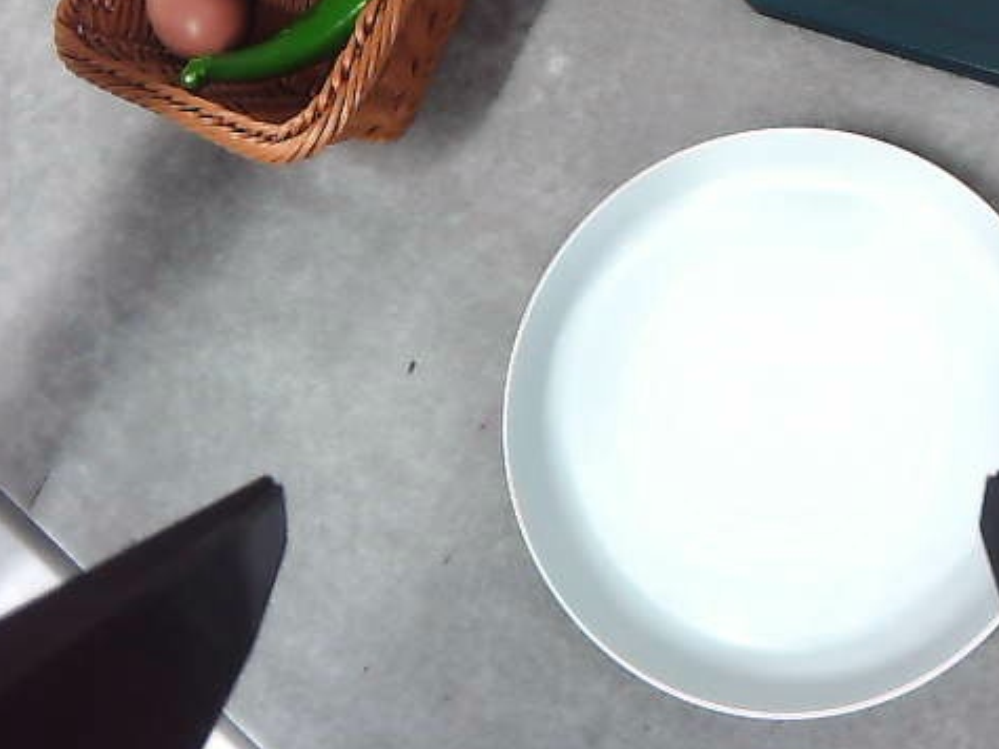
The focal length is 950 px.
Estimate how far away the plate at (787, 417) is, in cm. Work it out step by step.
Real span ≈ 18.4 cm
Edges: (646, 682), (926, 160)
Span in pixels = √((926 − 646)² + (682 − 160)²) = 592 px
Distance = focal length × real span ÷ span in pixels = 950 × 18.4 ÷ 592 = 29.5 cm
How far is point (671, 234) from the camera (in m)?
0.343
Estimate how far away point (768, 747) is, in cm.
29.1
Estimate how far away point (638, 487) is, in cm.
32.4
